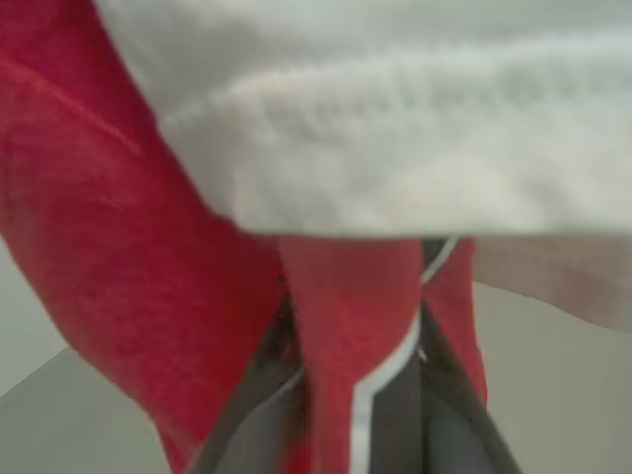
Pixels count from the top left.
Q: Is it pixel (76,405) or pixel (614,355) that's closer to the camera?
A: pixel (614,355)
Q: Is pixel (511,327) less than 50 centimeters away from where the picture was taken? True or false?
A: false
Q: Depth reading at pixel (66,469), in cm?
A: 67.8 centimeters
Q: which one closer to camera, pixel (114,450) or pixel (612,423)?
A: pixel (612,423)
